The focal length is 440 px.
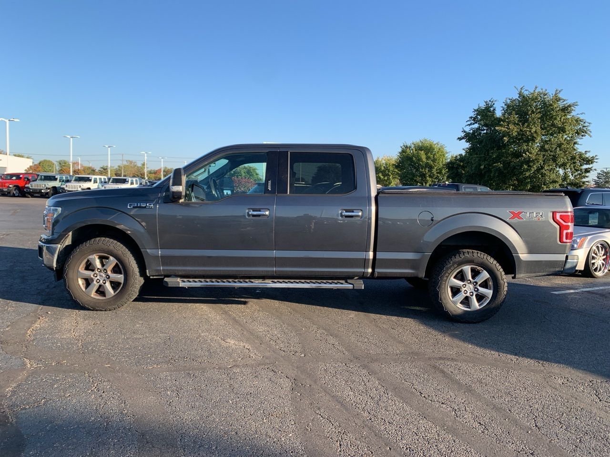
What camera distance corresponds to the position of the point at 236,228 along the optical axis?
16.9 feet

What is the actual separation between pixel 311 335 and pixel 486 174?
25561 millimetres

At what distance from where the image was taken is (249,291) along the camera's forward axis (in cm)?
659

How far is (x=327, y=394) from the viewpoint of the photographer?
348 cm

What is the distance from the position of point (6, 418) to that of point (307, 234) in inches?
127

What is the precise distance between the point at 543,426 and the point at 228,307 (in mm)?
3760

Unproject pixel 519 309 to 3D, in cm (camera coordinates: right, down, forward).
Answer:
(293, 111, 603)

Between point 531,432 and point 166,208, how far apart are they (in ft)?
13.7

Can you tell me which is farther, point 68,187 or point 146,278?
point 68,187

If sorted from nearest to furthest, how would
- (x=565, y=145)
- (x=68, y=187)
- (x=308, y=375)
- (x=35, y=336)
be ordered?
1. (x=308, y=375)
2. (x=35, y=336)
3. (x=565, y=145)
4. (x=68, y=187)

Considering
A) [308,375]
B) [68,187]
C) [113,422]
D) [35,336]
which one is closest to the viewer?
[113,422]

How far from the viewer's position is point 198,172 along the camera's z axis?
532 centimetres

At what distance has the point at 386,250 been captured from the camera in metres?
5.25

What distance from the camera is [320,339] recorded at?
470cm

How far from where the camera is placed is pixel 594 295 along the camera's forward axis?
22.8 ft

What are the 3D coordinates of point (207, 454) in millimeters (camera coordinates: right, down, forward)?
(-591, 1368, 2664)

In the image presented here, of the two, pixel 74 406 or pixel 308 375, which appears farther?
pixel 308 375

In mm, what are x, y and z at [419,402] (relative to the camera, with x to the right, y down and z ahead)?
(884, 1341, 3406)

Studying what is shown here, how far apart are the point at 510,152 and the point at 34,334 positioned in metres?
25.8

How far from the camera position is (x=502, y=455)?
2.76 m

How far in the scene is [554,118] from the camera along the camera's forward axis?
25359 mm

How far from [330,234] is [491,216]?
193 cm

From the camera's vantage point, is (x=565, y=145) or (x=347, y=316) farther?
(x=565, y=145)
